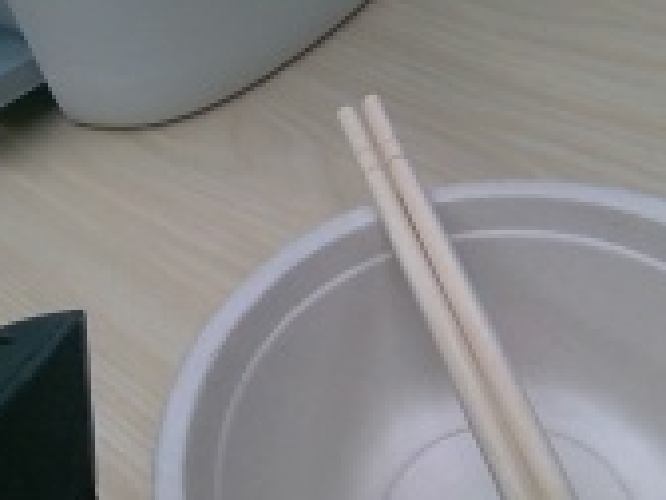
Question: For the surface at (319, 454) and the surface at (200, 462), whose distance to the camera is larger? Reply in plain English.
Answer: Between the surface at (319, 454) and the surface at (200, 462), the object deeper in the scene is the surface at (319, 454).

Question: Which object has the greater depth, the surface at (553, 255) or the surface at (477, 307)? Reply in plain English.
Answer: Comparing the surface at (477, 307) and the surface at (553, 255), the more distant object is the surface at (553, 255).

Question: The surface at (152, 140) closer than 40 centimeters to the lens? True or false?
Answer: True

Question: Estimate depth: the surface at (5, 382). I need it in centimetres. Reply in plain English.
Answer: The camera sees the surface at (5, 382) at a depth of 7.9 centimeters.

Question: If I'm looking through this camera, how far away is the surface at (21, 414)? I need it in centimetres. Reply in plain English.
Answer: The distance between the lens and the surface at (21, 414) is 7.9 centimeters.

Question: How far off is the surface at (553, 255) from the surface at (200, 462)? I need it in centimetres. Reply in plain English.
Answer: The 3D distance between the surface at (200, 462) and the surface at (553, 255) comes to 9.1 centimeters.

